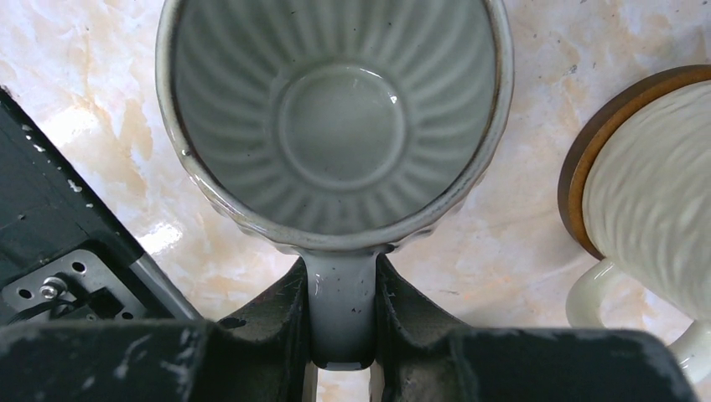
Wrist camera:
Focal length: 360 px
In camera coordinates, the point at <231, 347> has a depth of 41 mm.
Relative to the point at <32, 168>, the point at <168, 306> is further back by 41 mm.
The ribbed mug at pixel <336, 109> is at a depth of 157 mm.
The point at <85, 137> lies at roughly 181 mm from the camera.
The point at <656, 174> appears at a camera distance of 141 mm.
